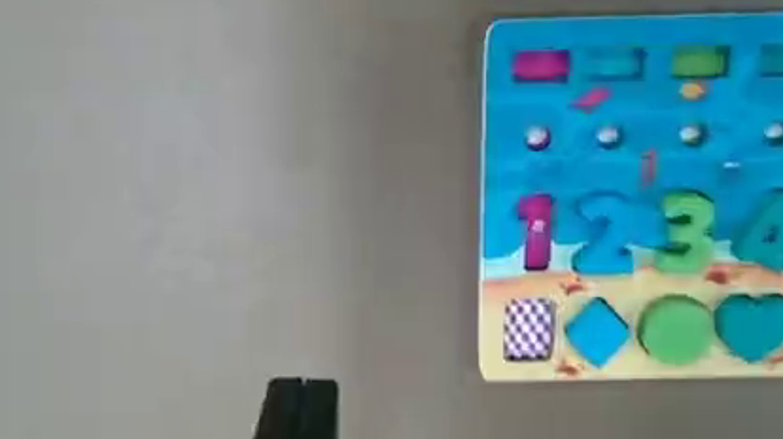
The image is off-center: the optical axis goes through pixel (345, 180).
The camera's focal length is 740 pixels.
<question>If the camera's axes are x right, y down, z forward, what are the coordinates of the teal heart relative to the camera, in inches?</question>
<answer>7.7, 2.7, 13.9</answer>
<question>Using the camera axes x right, y down, z forward, what are the x, y, z coordinates of the blue diamond in inches?</question>
<answer>4.8, 2.9, 14.1</answer>
